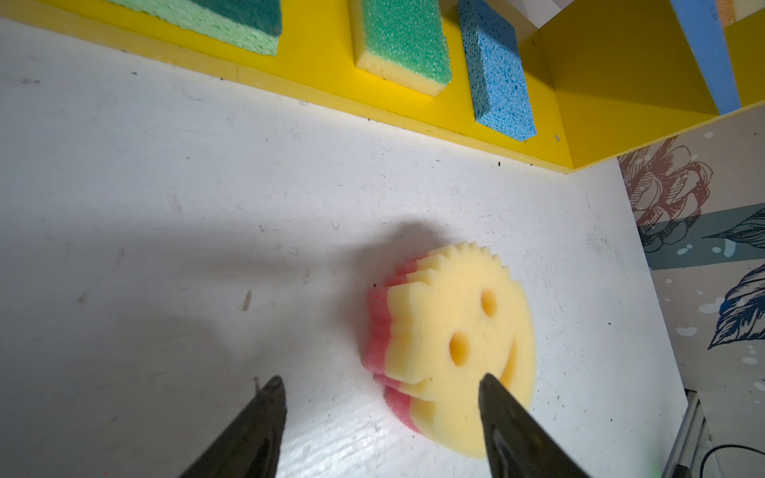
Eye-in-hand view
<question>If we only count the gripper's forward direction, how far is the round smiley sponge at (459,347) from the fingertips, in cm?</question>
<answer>~3.9 centimeters</answer>
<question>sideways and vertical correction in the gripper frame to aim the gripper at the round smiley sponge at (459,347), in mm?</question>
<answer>41 millimeters to the right; 27 millimeters down</answer>
